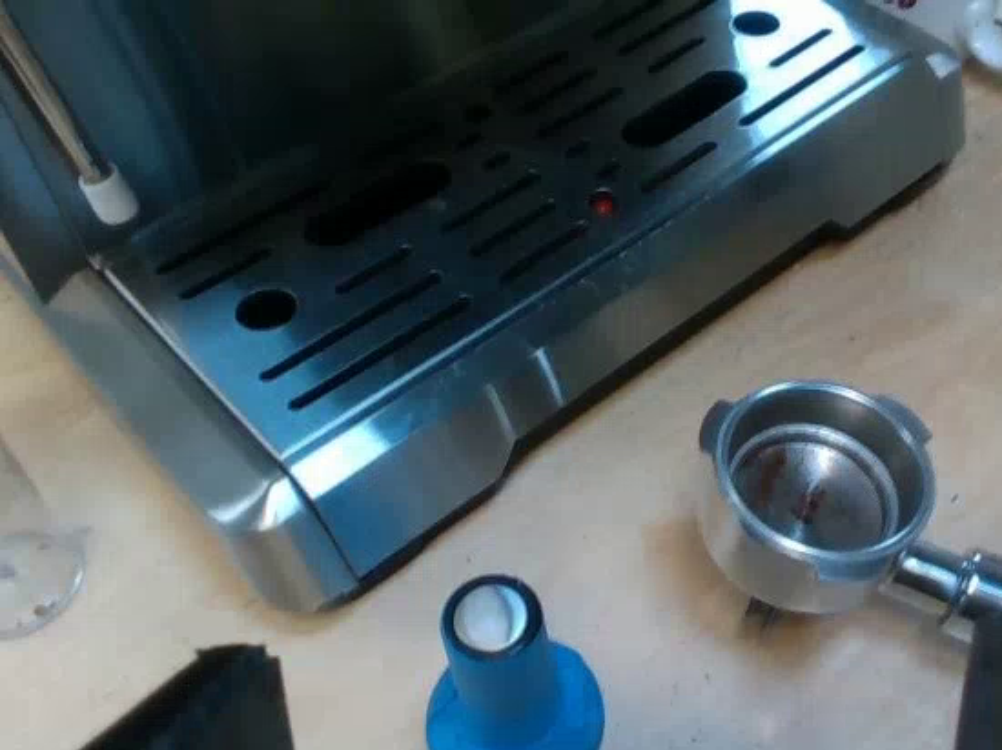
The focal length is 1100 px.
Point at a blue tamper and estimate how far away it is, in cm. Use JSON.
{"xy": [516, 701], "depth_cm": 27.7}
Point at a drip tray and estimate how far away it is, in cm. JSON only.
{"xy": [390, 317], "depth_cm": 34.4}
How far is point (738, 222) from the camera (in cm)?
37.7
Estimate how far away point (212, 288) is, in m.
0.353
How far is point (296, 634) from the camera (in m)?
0.343
